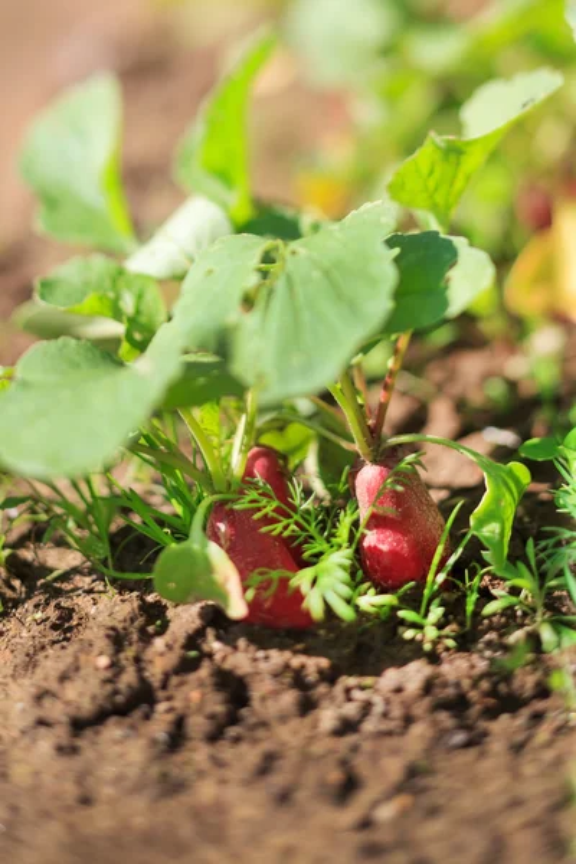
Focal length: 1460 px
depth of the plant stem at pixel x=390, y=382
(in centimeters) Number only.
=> 37.0
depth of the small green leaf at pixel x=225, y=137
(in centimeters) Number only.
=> 43.9
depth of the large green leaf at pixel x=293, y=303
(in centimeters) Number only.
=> 32.6
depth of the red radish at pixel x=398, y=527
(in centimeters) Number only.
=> 35.6
